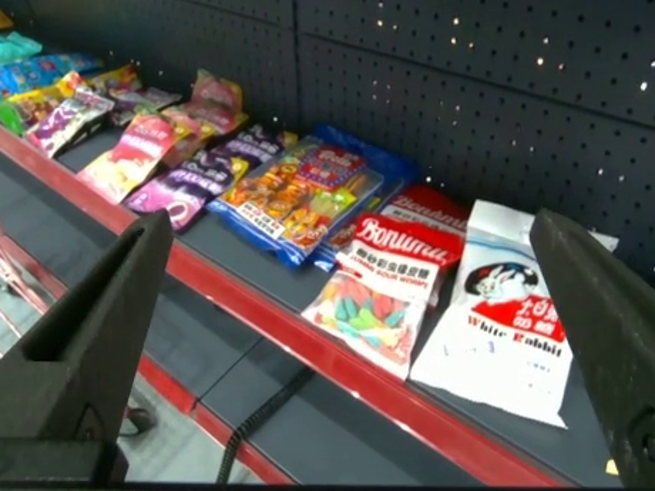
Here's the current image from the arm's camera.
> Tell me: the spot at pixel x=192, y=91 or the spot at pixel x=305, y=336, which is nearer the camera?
spot at pixel x=305, y=336
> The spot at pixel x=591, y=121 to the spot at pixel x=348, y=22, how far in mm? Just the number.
313
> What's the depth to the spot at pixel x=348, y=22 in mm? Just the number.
600
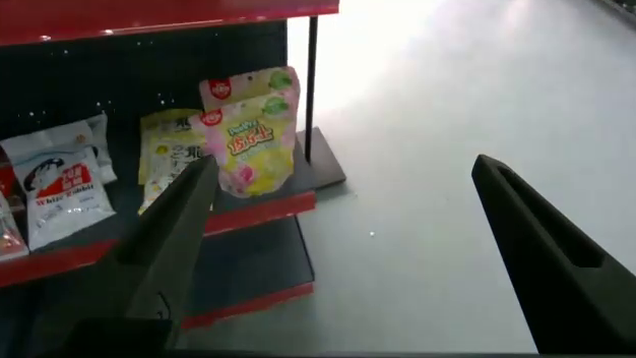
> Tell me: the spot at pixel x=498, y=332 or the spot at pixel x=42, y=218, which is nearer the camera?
spot at pixel x=42, y=218
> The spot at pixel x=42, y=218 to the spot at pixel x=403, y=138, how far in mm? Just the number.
1297
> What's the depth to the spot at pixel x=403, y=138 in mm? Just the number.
1512
